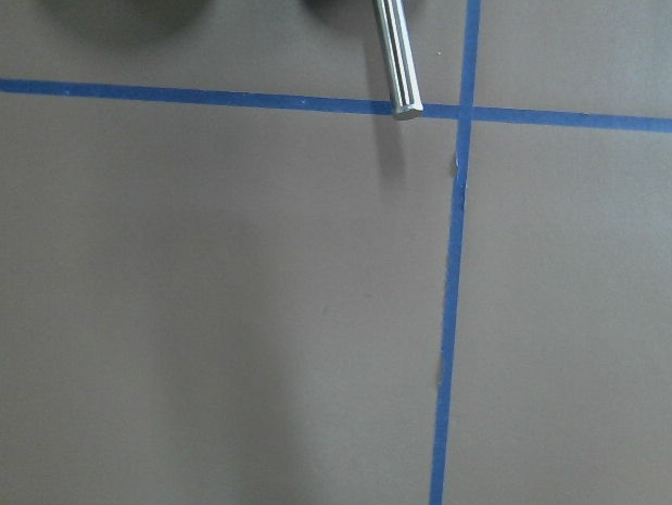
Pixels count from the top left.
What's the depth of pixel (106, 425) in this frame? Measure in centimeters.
37.5 centimeters
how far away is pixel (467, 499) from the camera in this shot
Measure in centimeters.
38.0 centimeters
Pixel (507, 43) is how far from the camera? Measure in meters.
0.365 meters
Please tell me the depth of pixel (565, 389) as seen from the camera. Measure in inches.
14.8 inches
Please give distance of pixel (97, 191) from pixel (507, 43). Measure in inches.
12.5 inches
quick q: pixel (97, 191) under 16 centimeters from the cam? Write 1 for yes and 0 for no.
0
